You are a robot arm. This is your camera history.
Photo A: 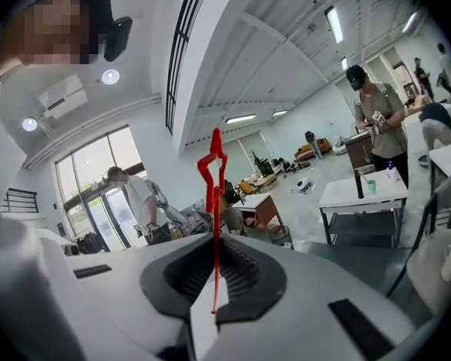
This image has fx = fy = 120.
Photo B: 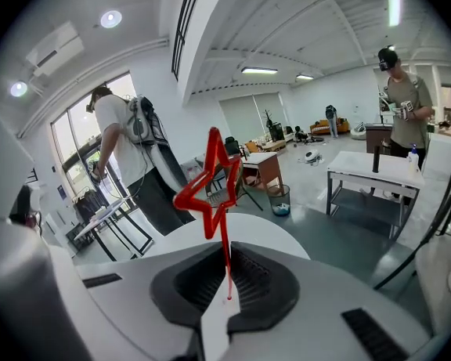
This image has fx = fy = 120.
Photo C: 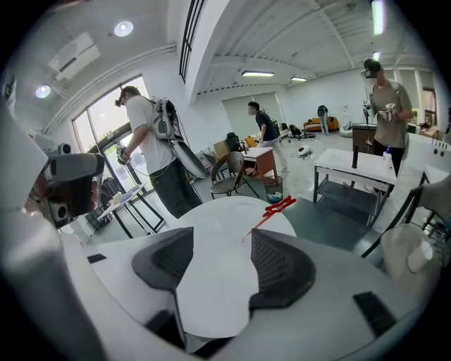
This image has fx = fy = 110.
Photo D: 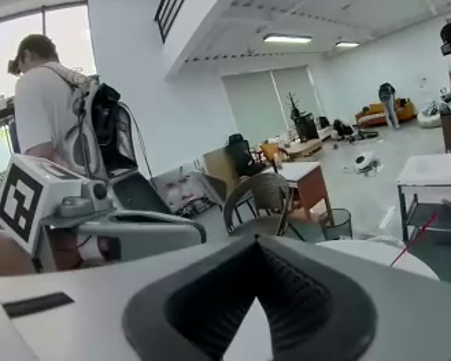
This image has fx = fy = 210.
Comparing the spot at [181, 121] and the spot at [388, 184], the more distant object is the spot at [181, 121].
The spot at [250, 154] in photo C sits 1.76 m from the camera.
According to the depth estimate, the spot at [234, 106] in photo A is 2.65 m from the camera.
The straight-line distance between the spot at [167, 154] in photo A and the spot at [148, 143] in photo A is 0.78 m.
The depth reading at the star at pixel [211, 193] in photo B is 1.42 m.
